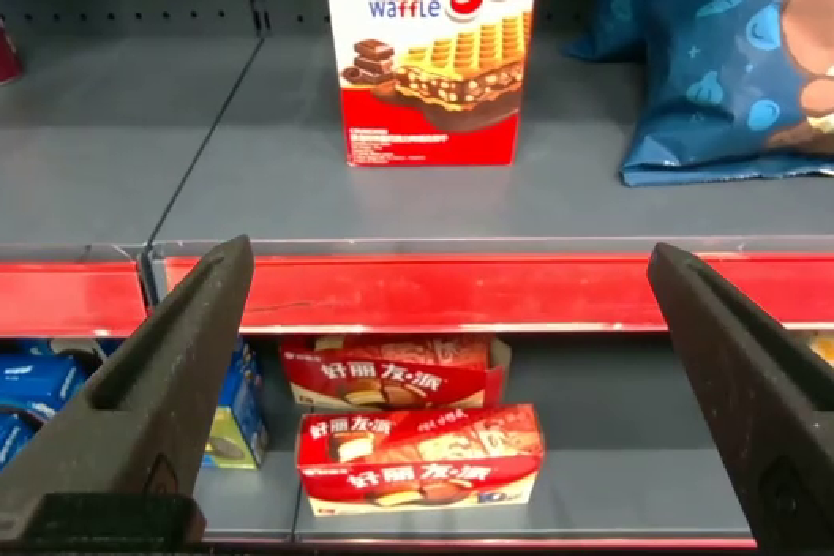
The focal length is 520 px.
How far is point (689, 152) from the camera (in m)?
0.28
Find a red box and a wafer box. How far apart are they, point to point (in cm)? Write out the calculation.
Red box: at (414, 460), depth ~ 50.5 cm
Wafer box: at (432, 41), depth ~ 27.4 cm
Difference in the image plane ~ 30.7 cm
Depth difference = 50.5 - 27.4 = 23.1 cm
Straight-line distance = sqrt(difference in the image plane**2 + depth difference**2) = sqrt(30.7**2 + 23.1**2) = 38.4 cm
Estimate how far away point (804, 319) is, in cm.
26.2
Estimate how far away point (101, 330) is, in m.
0.27
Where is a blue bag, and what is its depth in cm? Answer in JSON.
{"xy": [787, 65], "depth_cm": 25.3}
